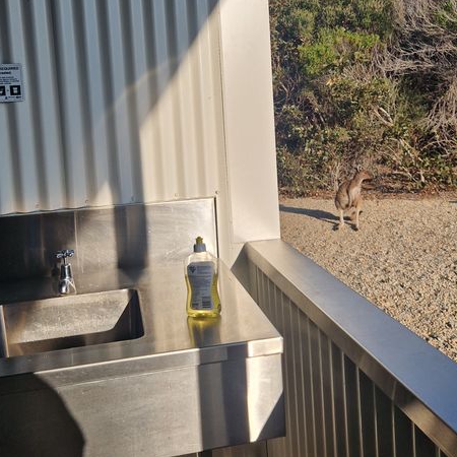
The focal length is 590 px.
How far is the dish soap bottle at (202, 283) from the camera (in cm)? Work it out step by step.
Edge pixels: (200, 236), (203, 320)
Real size ≈ 17.0 cm
Size in the image = √((203 − 200)² + (320 − 236)²) = 84 px
Distance from the camera = focal length × real size ÷ size in the image = 590 × 17.0 ÷ 84 = 119.4 cm
